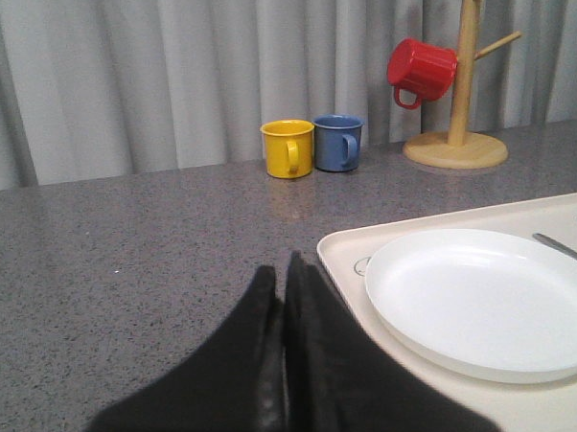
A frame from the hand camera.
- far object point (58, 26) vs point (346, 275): point (58, 26)
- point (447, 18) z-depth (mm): 750
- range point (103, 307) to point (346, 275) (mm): 218
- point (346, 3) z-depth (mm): 678
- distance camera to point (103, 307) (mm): 417
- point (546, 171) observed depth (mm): 653
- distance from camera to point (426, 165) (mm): 701
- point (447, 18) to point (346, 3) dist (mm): 186
